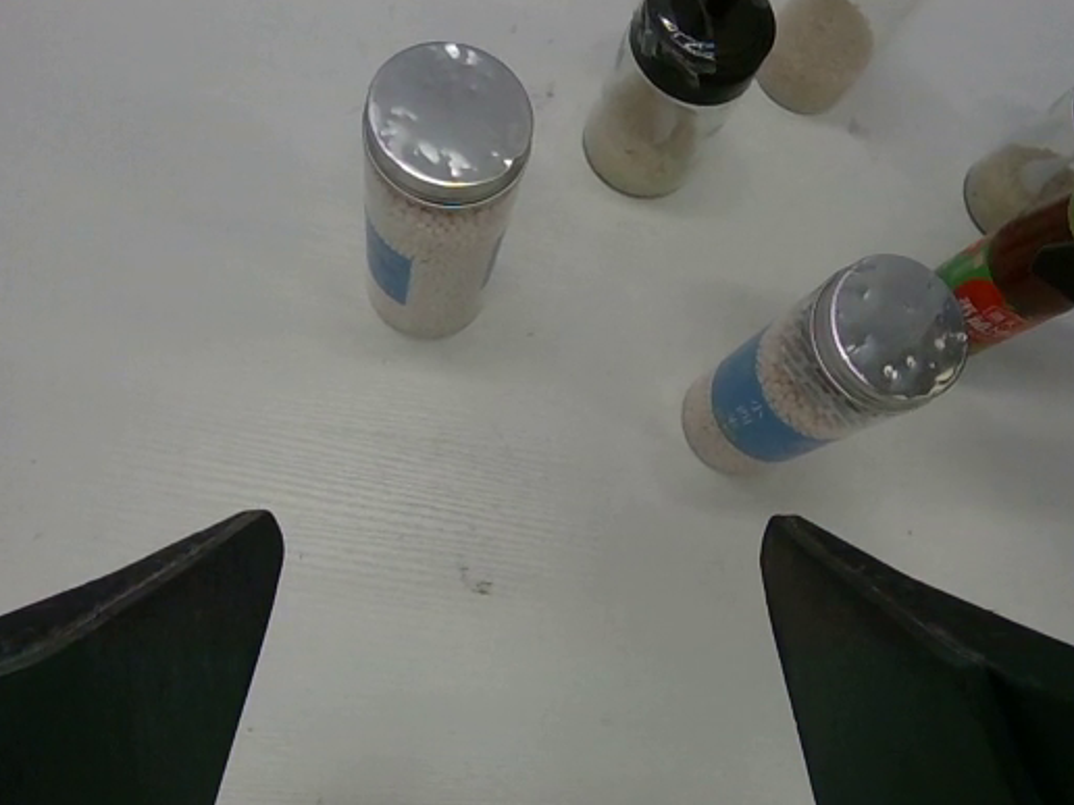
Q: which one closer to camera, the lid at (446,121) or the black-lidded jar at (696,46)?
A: The lid is in front.
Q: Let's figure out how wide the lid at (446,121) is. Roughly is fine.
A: Around 6 cm across.
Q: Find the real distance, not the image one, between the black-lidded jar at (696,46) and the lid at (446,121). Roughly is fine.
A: The distance is about 14 cm.
